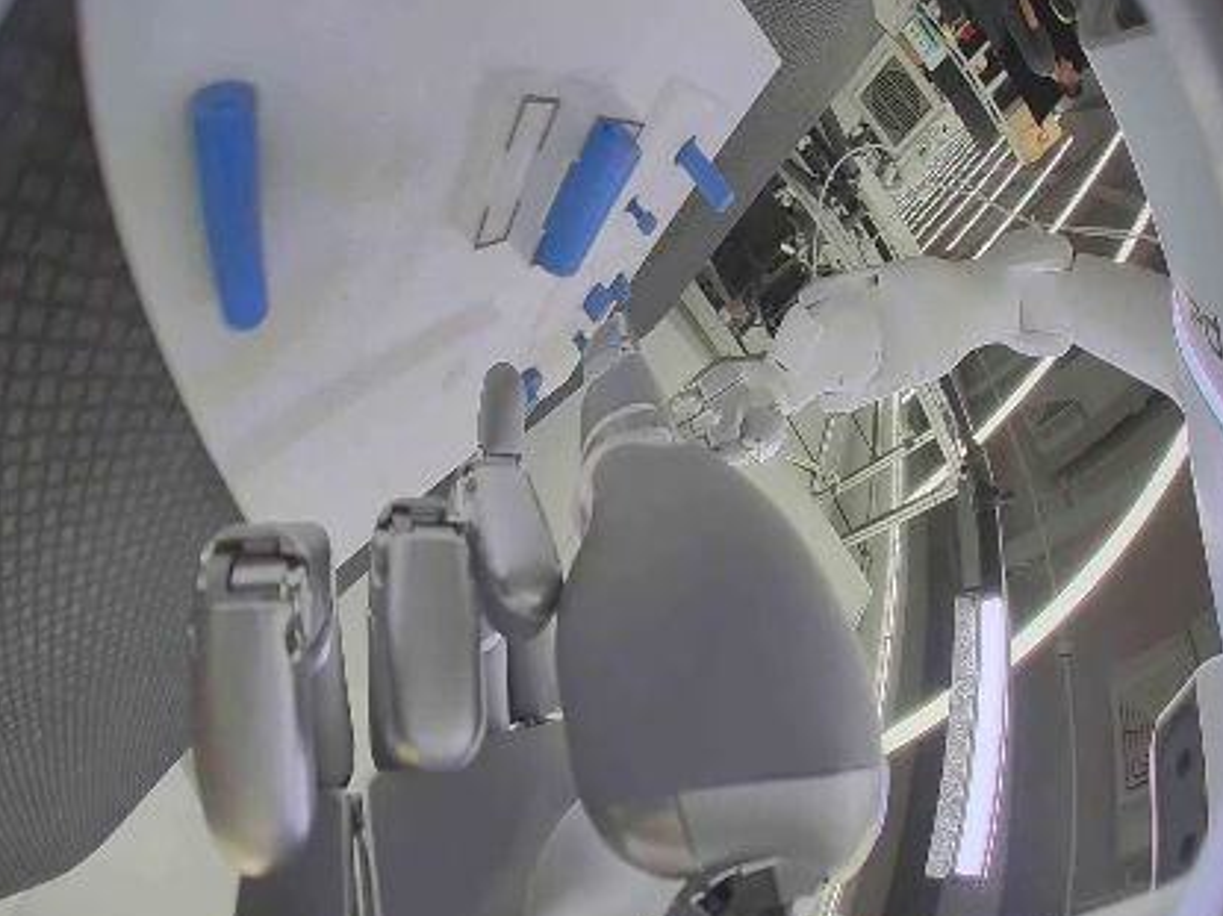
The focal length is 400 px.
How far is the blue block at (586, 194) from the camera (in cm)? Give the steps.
Real size ≈ 6.4 cm
Edge pixels: (546, 266), (626, 126)
Size in pixels = sqrt((626 - 546)^2 + (266 - 126)^2) = 161 px
Distance from the camera = focal length * real size / size in pixels = 400 * 6.4 / 161 = 15.9 cm
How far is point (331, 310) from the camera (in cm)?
12.6
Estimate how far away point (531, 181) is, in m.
0.140
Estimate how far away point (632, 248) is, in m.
0.316
